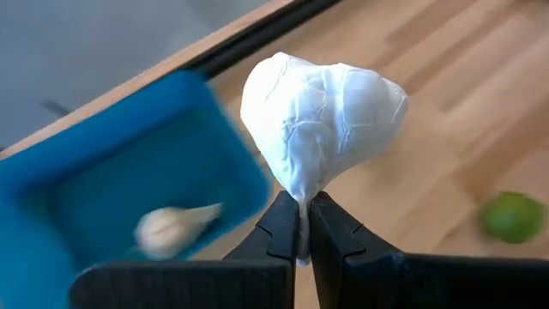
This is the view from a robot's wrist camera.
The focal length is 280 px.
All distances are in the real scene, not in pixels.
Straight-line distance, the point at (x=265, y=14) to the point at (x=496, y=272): 319 millimeters.
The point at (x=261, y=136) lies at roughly 97 millimeters from the camera.
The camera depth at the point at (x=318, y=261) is 77 millimeters.
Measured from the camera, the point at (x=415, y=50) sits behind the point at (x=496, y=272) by 295 millimeters.
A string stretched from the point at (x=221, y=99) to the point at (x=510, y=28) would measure 380 millimeters.
